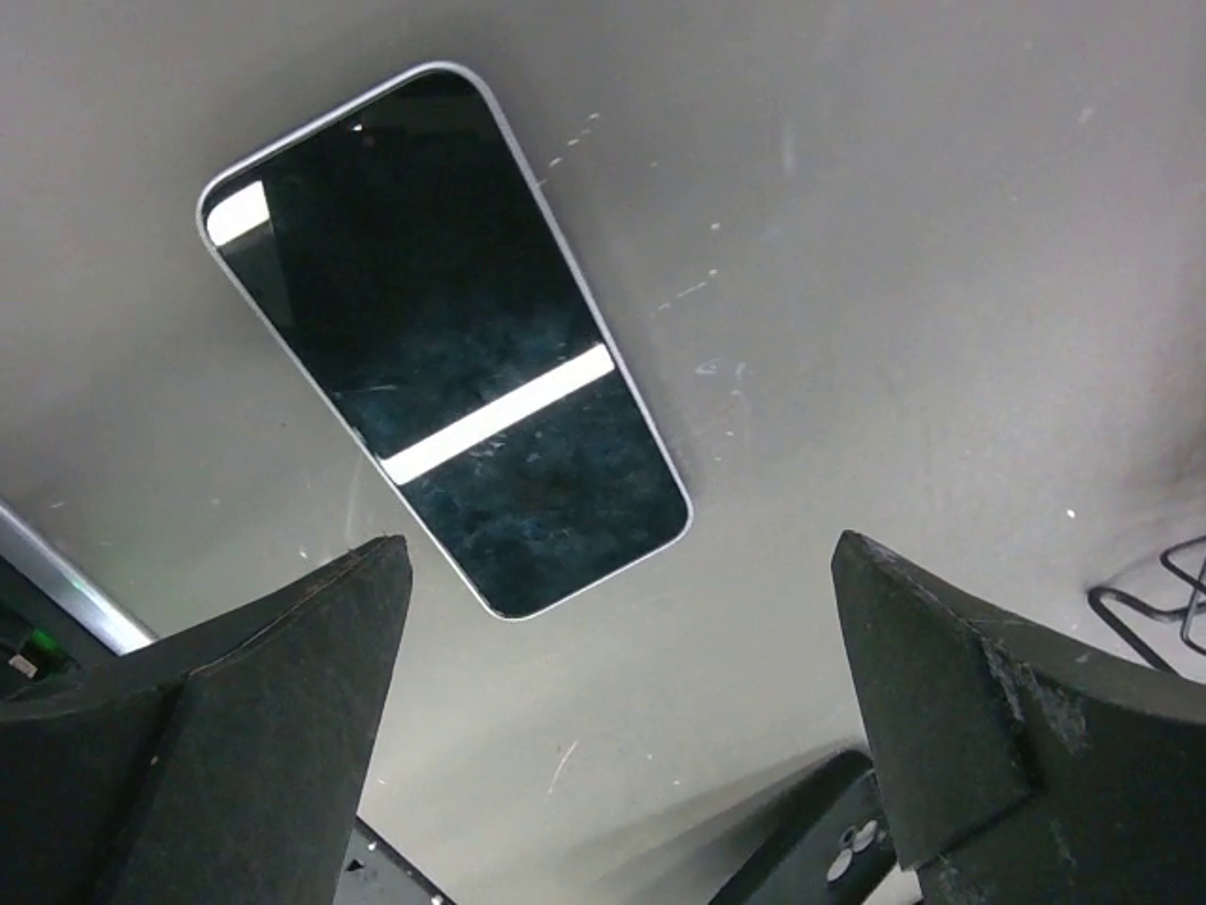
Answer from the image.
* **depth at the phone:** 0.183 m
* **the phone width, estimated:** 0.068 m
